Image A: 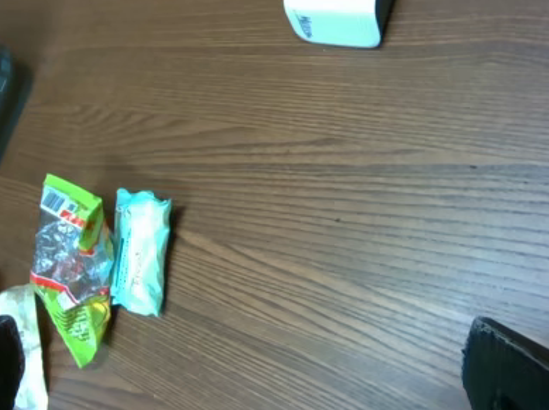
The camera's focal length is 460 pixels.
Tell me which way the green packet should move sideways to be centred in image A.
right
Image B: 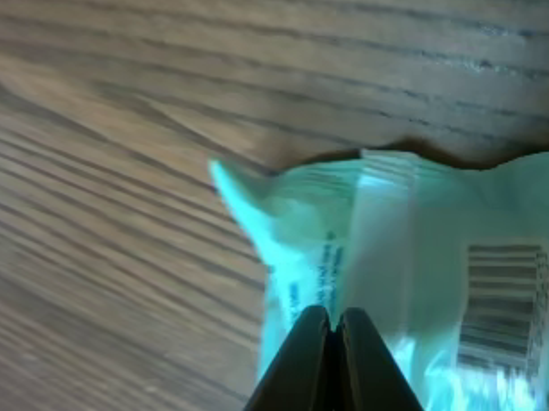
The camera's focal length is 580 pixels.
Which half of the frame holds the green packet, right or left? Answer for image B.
right
